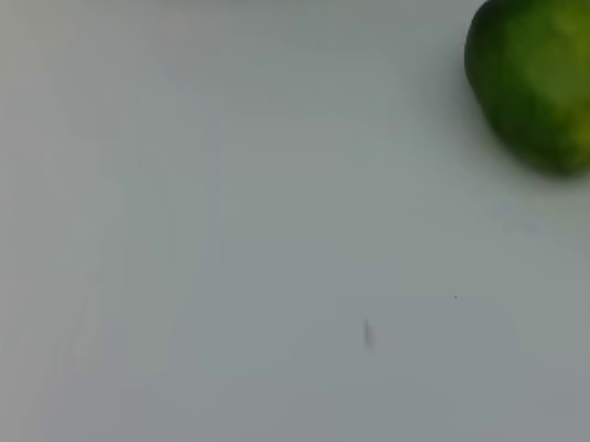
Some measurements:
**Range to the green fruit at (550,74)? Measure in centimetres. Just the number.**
43.4

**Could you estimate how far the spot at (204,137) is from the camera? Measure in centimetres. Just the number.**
48.0

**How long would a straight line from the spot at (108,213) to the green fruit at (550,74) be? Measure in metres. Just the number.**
0.184

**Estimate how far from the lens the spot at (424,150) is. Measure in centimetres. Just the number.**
47.5

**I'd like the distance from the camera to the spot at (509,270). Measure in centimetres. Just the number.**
43.8

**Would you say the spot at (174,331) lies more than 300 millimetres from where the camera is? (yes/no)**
Yes.

